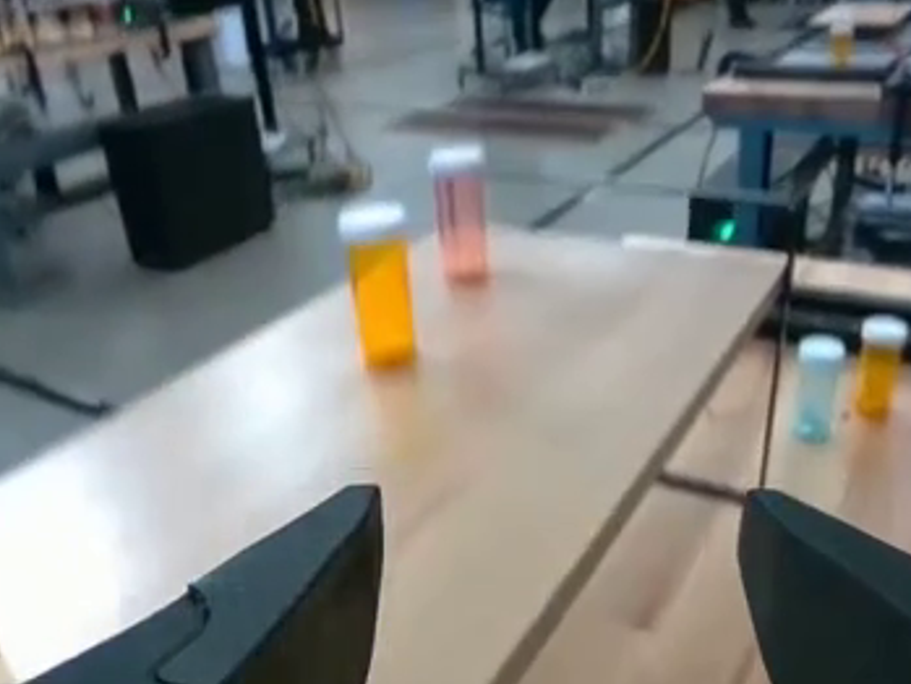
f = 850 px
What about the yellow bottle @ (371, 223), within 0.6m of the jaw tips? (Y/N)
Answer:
Y
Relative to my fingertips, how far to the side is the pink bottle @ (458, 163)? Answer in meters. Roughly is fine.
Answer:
Left: 0.03m
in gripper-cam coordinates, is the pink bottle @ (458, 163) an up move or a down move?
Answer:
Up
